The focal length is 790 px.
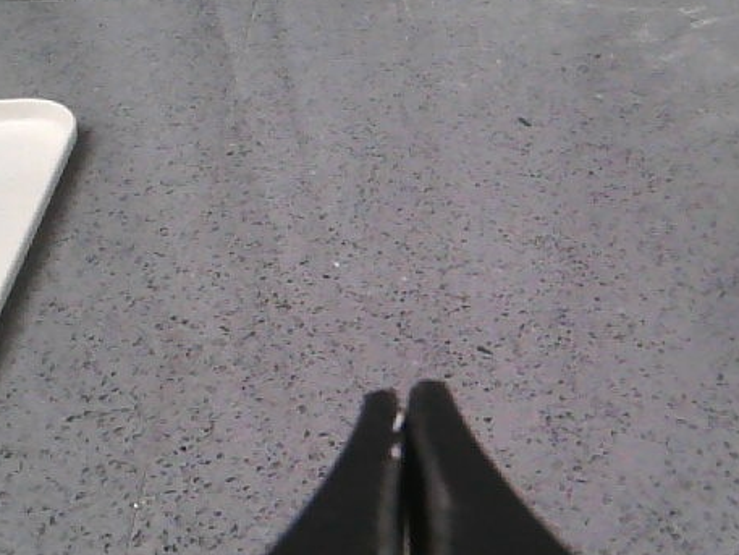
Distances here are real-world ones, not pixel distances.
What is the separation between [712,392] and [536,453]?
0.242 feet

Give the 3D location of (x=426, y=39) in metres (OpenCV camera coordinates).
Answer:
(0.037, -0.157, 0.517)

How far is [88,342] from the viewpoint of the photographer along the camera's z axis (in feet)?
1.072

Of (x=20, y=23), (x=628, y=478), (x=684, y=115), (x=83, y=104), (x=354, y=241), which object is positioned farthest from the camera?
(x=20, y=23)

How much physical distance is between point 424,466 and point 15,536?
0.223m

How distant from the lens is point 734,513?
0.261m

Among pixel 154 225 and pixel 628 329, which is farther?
pixel 154 225

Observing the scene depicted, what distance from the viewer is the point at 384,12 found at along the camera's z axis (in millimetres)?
550

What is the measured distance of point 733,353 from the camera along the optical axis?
1.014 feet

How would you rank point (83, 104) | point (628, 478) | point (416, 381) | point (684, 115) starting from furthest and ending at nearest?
point (83, 104) > point (684, 115) > point (416, 381) > point (628, 478)

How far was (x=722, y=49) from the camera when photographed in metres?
0.493

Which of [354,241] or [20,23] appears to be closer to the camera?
[354,241]

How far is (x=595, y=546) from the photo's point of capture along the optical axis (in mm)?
255

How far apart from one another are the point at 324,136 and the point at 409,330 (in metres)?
0.152

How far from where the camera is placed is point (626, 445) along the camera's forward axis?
281 mm

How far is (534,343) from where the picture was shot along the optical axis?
1.040ft

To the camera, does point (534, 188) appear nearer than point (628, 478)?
No

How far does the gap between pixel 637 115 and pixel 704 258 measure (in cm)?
12.0

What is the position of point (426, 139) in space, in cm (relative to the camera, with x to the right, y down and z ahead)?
(3.1, -7.5, 42.9)

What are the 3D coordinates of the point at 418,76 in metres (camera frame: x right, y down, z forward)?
(0.030, -0.123, 0.481)

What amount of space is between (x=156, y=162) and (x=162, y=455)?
18.5 cm

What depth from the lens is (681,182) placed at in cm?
39.2

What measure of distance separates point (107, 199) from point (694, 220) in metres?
0.283
